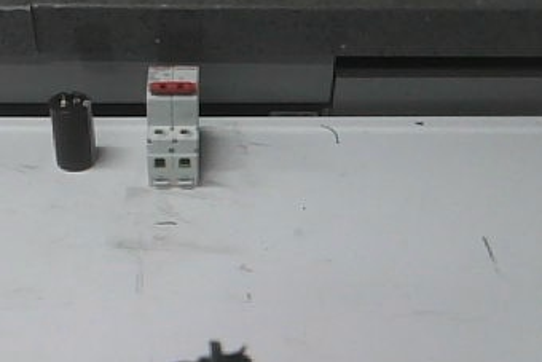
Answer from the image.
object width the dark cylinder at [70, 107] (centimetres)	2.8
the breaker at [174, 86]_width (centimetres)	3.5
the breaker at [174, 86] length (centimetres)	8.3
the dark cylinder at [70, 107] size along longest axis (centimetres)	5.7
